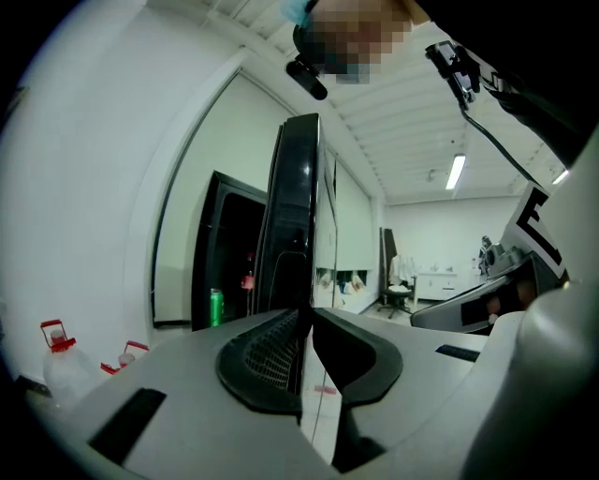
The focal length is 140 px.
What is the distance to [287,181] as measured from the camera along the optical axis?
113mm

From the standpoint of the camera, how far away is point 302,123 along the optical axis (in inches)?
4.71

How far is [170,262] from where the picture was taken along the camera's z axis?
61.1 cm

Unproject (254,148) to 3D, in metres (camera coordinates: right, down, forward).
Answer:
(-0.415, -0.794, 1.066)

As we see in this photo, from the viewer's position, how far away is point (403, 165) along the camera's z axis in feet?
8.89

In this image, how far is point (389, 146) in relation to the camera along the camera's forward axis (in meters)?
2.27

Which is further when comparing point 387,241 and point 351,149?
point 387,241

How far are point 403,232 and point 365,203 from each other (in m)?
1.55

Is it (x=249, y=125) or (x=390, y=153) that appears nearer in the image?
(x=249, y=125)

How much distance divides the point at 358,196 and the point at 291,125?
3.40 metres

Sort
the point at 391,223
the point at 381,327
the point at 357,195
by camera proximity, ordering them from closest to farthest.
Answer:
1. the point at 381,327
2. the point at 357,195
3. the point at 391,223

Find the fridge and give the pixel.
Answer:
(229, 263)

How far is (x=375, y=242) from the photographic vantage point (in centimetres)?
350.7

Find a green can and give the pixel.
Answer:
(215, 307)

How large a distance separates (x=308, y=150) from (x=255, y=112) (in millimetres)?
1563

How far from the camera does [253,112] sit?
40.83 inches

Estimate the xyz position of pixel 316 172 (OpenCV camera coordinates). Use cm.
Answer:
(1.2, -5.7, 11.2)

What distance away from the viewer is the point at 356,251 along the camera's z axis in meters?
2.68

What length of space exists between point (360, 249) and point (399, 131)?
242.8 cm
